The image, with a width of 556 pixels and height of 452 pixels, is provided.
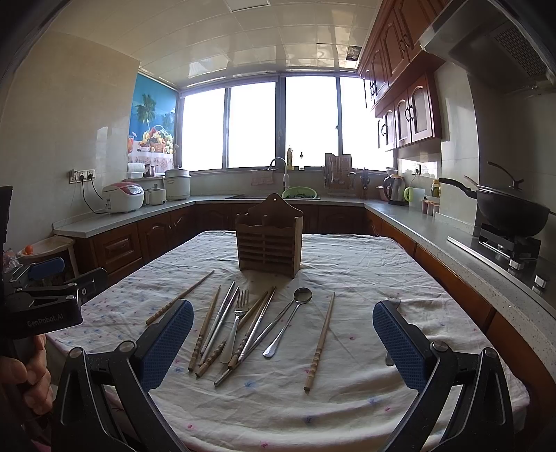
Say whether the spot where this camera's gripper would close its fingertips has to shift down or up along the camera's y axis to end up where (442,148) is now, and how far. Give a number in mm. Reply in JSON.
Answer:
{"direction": "up", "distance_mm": 528}

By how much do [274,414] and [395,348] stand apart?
0.554ft

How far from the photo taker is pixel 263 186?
218.7 centimetres

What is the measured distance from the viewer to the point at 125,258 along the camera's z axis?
1.016 meters

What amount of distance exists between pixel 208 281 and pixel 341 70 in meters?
2.595

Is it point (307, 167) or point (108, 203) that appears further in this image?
point (307, 167)

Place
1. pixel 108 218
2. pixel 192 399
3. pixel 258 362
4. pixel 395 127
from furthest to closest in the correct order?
pixel 395 127 → pixel 108 218 → pixel 258 362 → pixel 192 399

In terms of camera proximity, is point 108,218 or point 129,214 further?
point 129,214

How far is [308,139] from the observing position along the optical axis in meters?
2.191

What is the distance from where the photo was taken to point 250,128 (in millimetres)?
2266

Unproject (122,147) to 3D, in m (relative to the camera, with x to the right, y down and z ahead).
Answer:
(-1.416, -0.807, 1.364)

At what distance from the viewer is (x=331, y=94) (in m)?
2.001

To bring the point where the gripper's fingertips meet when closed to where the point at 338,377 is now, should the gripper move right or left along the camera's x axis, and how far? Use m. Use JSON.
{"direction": "right", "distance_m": 0.066}

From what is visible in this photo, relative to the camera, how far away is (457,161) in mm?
724

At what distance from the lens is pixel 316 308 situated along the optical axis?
0.367 m

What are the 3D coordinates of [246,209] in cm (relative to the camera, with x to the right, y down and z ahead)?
(-29.5, -23.9, 172.1)

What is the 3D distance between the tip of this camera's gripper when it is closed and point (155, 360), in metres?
0.085

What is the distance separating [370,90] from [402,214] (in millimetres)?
1338

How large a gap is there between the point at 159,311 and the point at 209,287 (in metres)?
0.132

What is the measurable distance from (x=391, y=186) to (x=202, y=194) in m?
2.006

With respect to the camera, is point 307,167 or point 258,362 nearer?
point 258,362

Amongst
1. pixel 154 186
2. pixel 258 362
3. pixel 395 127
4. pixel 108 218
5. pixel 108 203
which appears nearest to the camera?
pixel 258 362

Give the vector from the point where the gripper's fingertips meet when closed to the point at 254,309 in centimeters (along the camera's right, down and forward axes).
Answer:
(-5.0, 8.9, 23.5)

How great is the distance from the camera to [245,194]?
7.333 ft

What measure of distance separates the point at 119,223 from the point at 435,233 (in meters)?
1.534

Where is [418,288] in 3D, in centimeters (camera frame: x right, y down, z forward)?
(30.7, 11.1, 40.4)

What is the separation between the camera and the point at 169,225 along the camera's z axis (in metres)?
1.448
